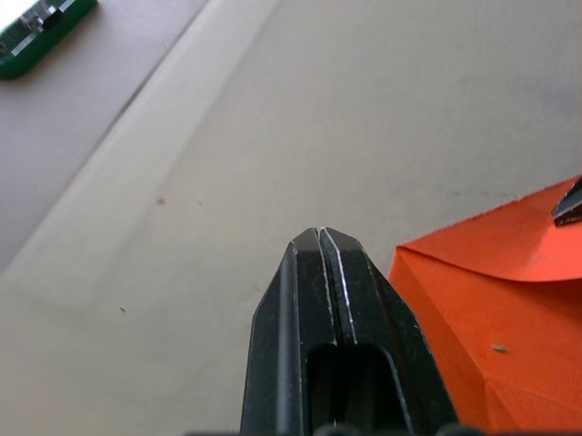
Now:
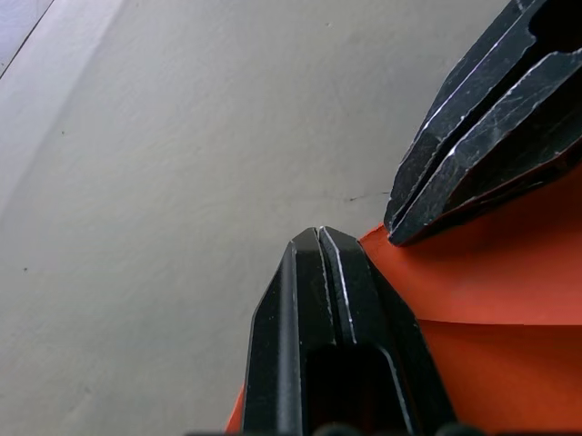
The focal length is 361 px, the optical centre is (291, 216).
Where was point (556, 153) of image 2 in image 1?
out of view
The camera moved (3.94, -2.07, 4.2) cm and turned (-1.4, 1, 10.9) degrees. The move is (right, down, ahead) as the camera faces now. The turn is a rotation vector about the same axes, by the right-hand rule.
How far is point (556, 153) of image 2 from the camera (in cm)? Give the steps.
Match in image 1: out of view, so can't triangulate
Depth by eye ≈ 6.3 cm
